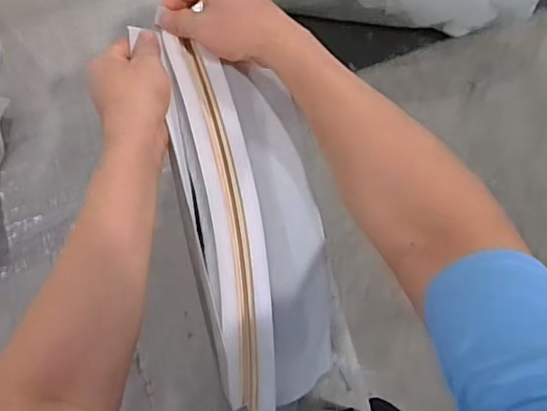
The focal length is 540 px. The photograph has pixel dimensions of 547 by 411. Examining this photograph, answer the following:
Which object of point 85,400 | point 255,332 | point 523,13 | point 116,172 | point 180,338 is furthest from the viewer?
point 523,13

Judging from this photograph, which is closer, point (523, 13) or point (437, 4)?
point (437, 4)

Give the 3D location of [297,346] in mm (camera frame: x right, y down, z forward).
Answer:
(22, 136, 523)

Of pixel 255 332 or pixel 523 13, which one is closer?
pixel 255 332

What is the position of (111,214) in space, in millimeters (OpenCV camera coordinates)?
(-130, 7, 423)

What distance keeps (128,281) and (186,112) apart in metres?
0.184

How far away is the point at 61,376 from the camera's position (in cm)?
38.5

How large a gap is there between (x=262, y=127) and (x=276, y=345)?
0.212 m

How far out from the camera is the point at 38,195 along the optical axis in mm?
723

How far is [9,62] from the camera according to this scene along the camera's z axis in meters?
0.740

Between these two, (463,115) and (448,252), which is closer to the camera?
(448,252)

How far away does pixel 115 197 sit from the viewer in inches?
16.81

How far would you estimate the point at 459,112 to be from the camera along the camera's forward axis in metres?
1.534

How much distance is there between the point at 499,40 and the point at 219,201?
1321 mm

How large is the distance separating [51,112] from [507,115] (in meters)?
1.238

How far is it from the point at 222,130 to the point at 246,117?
3.1 cm

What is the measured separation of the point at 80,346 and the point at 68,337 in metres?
0.011

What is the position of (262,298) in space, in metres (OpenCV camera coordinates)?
(-0.011, 0.085, 0.496)

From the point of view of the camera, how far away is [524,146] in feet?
5.047

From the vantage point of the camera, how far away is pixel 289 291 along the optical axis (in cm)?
51.9

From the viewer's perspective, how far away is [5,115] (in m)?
0.713

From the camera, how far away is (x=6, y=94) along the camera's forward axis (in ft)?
2.383

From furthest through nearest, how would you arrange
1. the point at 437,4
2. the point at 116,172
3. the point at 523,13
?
1. the point at 523,13
2. the point at 437,4
3. the point at 116,172
